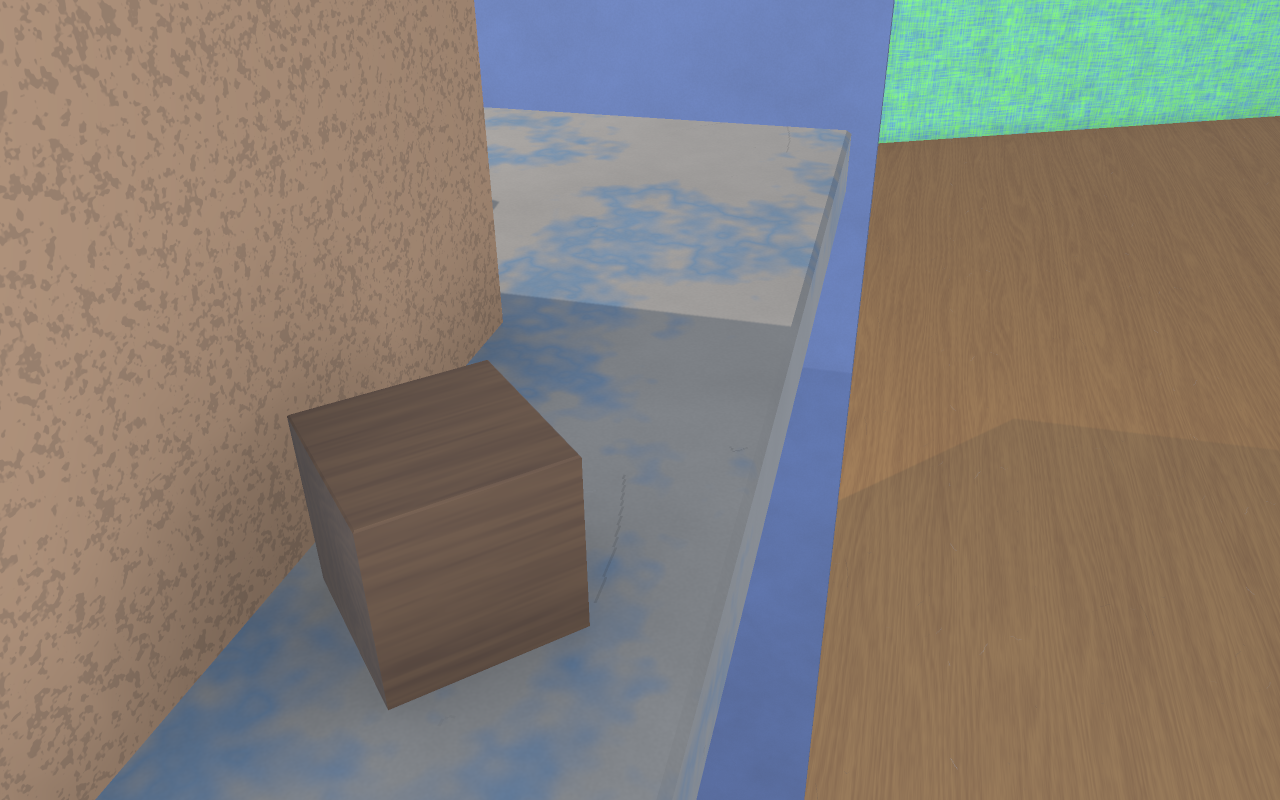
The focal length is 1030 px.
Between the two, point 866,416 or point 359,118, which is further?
point 866,416

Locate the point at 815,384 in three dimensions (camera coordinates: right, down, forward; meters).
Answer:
(0.099, -0.009, 0.577)

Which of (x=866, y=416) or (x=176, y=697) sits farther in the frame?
(x=866, y=416)

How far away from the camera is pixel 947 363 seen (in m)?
1.726

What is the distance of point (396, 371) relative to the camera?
0.231 metres

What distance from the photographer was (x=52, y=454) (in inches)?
5.46

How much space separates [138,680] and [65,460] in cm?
4.1

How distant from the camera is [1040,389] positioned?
1.651 meters

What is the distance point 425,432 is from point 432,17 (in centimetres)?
10.5

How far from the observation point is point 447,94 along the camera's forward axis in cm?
23.7

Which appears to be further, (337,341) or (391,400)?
(337,341)

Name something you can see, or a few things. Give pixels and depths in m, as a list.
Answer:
- cube (444, 526): 0.158 m

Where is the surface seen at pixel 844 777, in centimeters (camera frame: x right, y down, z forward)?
(20.3, 37.5, 102.0)

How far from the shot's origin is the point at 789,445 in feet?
1.974

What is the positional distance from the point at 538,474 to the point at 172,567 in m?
0.061

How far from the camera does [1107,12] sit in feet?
8.756

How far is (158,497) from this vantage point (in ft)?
0.526

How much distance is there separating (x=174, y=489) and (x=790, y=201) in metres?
0.256
